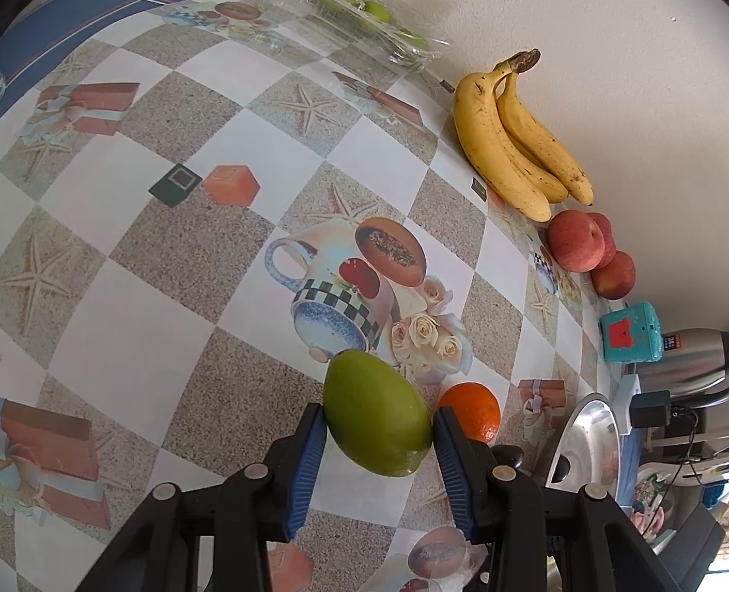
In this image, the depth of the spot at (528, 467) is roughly 0.21 m.
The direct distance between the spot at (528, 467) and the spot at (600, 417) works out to 0.14 m.
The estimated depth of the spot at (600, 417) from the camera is 0.27 m.
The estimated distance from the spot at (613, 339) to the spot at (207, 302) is 0.47 m.
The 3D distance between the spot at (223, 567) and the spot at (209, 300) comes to 0.12 m.
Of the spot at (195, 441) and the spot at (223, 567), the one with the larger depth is the spot at (195, 441).
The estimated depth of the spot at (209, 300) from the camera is 0.14 m.
